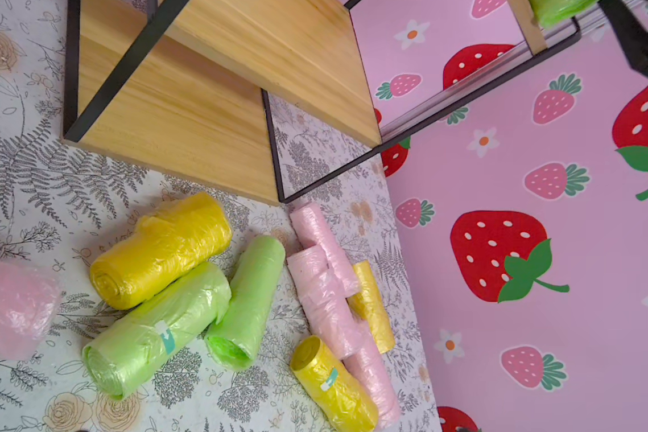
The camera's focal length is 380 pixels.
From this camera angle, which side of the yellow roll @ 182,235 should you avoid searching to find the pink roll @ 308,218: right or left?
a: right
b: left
b: left
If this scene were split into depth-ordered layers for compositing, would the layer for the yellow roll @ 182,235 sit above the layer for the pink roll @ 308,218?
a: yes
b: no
a: yes
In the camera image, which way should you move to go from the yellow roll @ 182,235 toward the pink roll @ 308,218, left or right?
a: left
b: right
b: right
